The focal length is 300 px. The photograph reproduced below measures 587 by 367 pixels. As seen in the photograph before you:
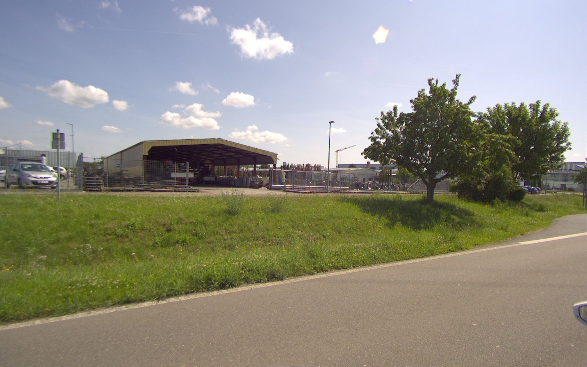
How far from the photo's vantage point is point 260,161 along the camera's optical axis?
39.1m

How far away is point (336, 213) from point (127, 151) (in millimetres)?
32282

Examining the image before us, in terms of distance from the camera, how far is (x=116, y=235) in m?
6.67

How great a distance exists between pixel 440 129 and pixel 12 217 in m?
13.7

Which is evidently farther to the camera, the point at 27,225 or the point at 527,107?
the point at 527,107

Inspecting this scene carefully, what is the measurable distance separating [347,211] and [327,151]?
59.4ft

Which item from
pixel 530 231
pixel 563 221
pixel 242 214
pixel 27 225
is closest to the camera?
pixel 27 225

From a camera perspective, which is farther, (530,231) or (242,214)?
(530,231)

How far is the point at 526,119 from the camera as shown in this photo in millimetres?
20897

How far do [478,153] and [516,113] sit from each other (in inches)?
540

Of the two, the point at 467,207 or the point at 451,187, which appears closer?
the point at 467,207

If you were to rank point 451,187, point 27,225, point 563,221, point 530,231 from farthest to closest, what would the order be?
point 451,187, point 563,221, point 530,231, point 27,225

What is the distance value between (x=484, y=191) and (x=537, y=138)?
627 centimetres

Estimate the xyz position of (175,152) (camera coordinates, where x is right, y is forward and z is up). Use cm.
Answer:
(-2143, 5373, 575)

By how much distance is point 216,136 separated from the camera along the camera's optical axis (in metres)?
31.7

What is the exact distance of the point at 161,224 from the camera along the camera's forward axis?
7.43 metres

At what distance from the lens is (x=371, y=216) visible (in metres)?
10.9

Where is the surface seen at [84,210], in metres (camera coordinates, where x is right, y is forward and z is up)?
(-5.13, 7.31, -0.58)

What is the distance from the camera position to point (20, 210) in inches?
267

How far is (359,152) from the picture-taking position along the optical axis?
14.2m

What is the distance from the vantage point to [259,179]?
1335 inches

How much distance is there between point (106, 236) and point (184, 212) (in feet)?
6.65

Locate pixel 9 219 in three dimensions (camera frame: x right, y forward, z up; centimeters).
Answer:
(-599, 630, -67)
